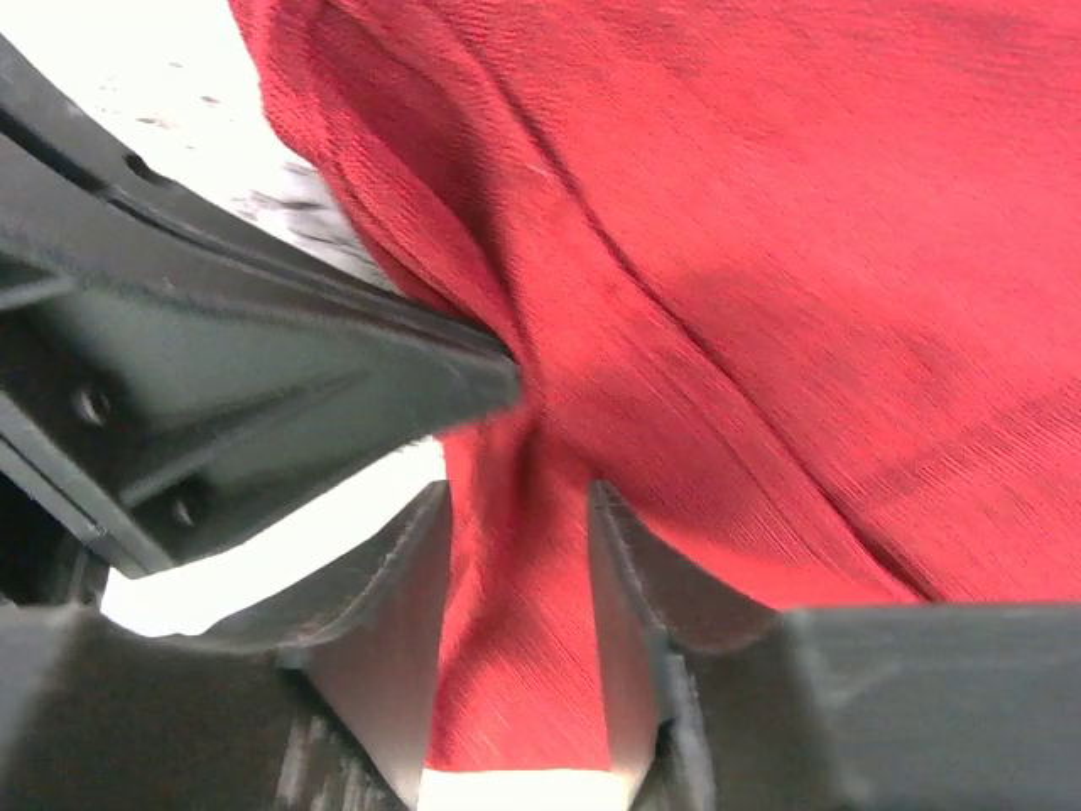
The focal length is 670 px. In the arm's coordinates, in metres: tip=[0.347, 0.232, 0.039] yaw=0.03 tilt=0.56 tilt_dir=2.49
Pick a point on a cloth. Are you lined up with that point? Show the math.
Cloth: at (764, 240)
Where the gripper would land: (550, 457)
Offset right in the image ≈ 0.042 m
Offset up in the image ≈ 0.056 m
Image right, in the arm's axes = (cos(yaw), sin(yaw)) = (cos(0.03), sin(0.03)) = (1.000, 0.030)
Image up, in the arm's axes = (-sin(yaw), cos(yaw)) = (-0.030, 1.000)
Move = offset right · image right + offset up · image up = 0.042 · (1.000, 0.030) + 0.056 · (-0.030, 1.000) = (0.040, 0.057) m
Goal = tip + move = (0.347, 0.232) + (0.040, 0.057) = (0.387, 0.289) m
Length of the move = √(0.040² + 0.057²) = 0.070 m
Lined up (within 0.02 m)? 0.070 ≥ 0.02, so no
